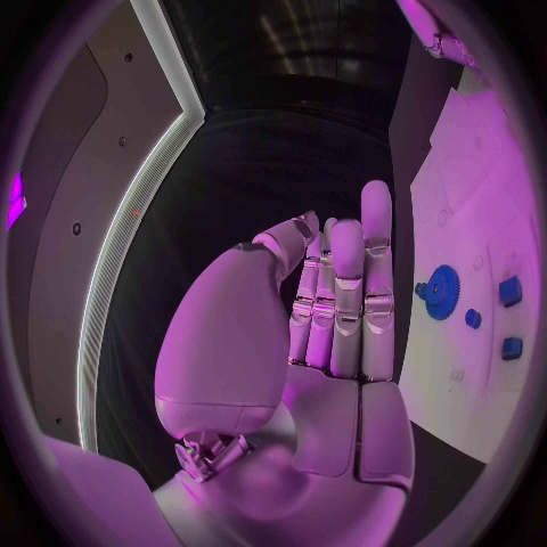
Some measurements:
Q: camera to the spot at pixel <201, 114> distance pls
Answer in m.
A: 1.309 meters
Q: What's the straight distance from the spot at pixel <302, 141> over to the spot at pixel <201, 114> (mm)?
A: 1412 millimeters
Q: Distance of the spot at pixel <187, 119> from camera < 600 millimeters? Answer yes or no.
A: No
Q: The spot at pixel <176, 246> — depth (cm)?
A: 83.7 centimeters
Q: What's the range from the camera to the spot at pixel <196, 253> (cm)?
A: 77.0 centimeters
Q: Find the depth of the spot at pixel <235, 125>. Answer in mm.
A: 1073 millimeters
